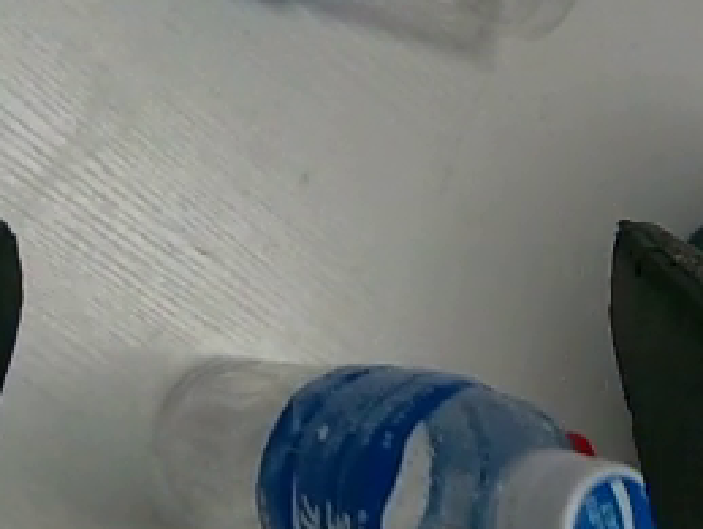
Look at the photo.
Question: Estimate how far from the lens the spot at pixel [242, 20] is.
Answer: The camera is separated from the spot at pixel [242, 20] by 41.3 cm.

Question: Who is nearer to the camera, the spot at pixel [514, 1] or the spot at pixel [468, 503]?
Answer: Of the spot at pixel [468, 503] and the spot at pixel [514, 1], the one nearer the lens is the spot at pixel [468, 503].

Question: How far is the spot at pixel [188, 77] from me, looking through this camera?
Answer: In this image, the depth of the spot at pixel [188, 77] is roughly 40.3 cm.

